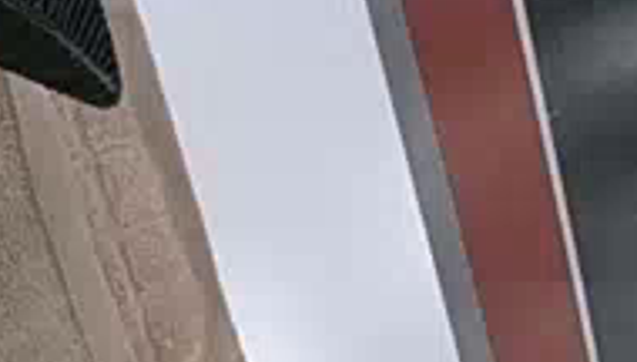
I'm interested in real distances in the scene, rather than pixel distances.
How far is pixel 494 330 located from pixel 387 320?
1.985 m

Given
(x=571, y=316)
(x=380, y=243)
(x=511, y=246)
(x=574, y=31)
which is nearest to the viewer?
(x=380, y=243)

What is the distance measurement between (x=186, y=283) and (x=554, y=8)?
315.9 cm

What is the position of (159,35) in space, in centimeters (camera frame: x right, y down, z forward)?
(-6.4, -5.9, 31.4)

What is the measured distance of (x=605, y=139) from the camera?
3.544m

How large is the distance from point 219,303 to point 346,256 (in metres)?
0.104

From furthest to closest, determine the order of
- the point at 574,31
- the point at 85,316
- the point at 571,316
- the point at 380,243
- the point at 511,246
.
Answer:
1. the point at 574,31
2. the point at 571,316
3. the point at 511,246
4. the point at 380,243
5. the point at 85,316

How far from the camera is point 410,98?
2.059m

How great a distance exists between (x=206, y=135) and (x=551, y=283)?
2.629 metres

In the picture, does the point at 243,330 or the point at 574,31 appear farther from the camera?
the point at 574,31

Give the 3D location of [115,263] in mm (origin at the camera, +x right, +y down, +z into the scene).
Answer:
(-74, 31, 274)

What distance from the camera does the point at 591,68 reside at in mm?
3466

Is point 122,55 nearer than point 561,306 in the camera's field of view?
Yes

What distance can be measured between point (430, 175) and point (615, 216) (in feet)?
6.167

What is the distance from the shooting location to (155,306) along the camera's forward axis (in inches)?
11.19

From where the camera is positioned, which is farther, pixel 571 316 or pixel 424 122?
pixel 571 316

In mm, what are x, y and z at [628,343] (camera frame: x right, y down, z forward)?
(1563, 816, 3464)

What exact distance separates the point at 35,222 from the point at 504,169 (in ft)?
7.784

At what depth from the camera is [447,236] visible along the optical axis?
2117mm

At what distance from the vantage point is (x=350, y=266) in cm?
39.3

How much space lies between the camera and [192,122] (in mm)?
321

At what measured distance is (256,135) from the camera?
0.350 meters

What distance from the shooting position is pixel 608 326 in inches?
127.82
